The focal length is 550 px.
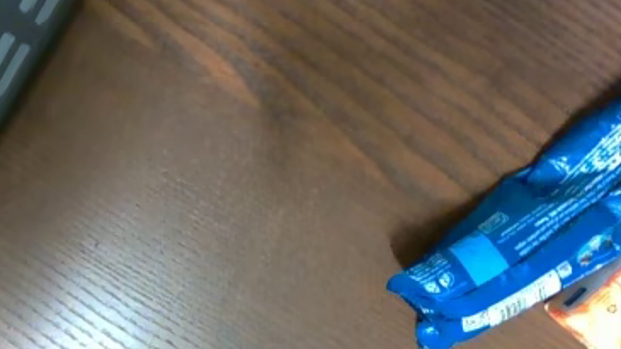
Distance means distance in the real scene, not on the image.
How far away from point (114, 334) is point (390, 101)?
18.5cm

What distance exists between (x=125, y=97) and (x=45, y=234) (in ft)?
0.27

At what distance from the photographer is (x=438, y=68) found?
11.62 inches

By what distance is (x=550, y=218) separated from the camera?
0.895 ft

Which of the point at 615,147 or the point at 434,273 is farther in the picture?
the point at 615,147

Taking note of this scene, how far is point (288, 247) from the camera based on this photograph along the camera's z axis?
28.4 cm

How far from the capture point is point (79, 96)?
0.27 meters

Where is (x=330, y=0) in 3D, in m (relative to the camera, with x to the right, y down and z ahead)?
(0.009, -0.086, 0.289)

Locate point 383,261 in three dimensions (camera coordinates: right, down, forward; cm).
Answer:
(3.6, 4.5, 29.0)

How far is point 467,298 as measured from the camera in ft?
0.87

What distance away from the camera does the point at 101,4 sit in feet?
0.90

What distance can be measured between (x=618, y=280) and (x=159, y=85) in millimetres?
236

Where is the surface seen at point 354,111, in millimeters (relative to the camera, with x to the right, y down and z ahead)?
(21, -31, 289)

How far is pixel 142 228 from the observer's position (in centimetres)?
27.4

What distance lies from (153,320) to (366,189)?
0.422 feet

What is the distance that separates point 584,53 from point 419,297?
14.9 centimetres

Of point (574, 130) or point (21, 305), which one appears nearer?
point (21, 305)

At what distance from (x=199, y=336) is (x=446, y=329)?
0.12 metres

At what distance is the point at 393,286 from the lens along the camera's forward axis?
0.27 metres

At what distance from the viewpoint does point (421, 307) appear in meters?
0.27

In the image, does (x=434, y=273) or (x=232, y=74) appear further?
(x=232, y=74)
